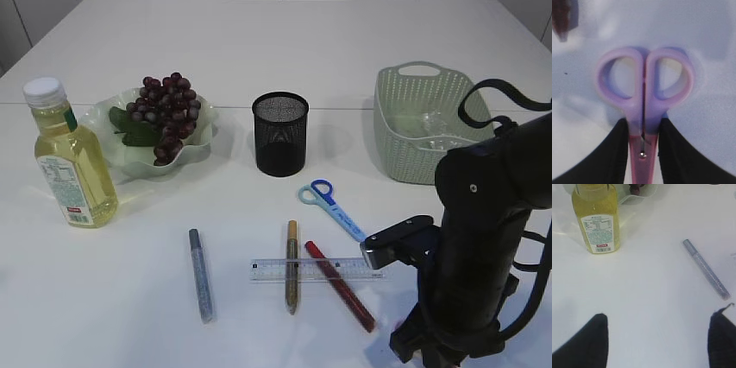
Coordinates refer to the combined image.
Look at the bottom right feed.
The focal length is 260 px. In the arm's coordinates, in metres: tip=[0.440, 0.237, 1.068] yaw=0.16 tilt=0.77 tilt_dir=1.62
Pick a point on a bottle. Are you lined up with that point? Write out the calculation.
Bottle: pixel (594, 203)
Spot straight below the gripper: (635, 359)
Gap right in the image ~ -0.063 m
Gap up in the image ~ 0.179 m
Image right, in the arm's axes = (cos(yaw), sin(yaw)) = (cos(0.16), sin(0.16)) = (0.987, 0.159)
Image up, in the arm's axes = (-sin(yaw), cos(yaw)) = (-0.159, 0.987)
Move = gap right * image right + gap up * image up = -0.063 * (0.987, 0.159) + 0.179 * (-0.159, 0.987) = (-0.091, 0.167) m
Target = tip + move = (0.440, 0.237) + (-0.091, 0.167) = (0.349, 0.404) m
Distance to move = sqrt((-0.091)**2 + 0.167**2) = 0.190 m
Lined up (within 0.02 m)? 0.190 >= 0.02, so no
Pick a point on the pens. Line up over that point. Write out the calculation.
Pens: pixel (706, 268)
Spot straight below the gripper: (635, 359)
Gap right in the image ~ 0.119 m
Gap up in the image ~ 0.150 m
Image right, in the arm's axes = (cos(yaw), sin(yaw)) = (cos(0.16), sin(0.16)) = (0.987, 0.159)
Image up, in the arm's axes = (-sin(yaw), cos(yaw)) = (-0.159, 0.987)
Move = gap right * image right + gap up * image up = 0.119 * (0.987, 0.159) + 0.150 * (-0.159, 0.987) = (0.094, 0.167) m
Target = tip + move = (0.440, 0.237) + (0.094, 0.167) = (0.534, 0.404) m
Distance to move = sqrt(0.094**2 + 0.167**2) = 0.192 m
Lined up before the move (within 0.02 m)? 0.192 >= 0.02, so no
